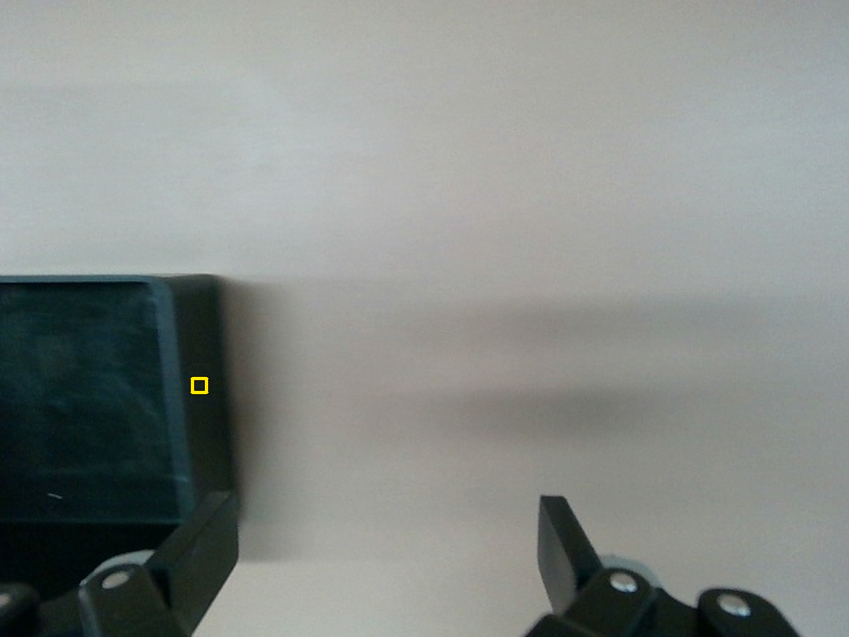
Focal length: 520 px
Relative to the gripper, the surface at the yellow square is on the left.
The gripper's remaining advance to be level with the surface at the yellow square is 22.2 cm.
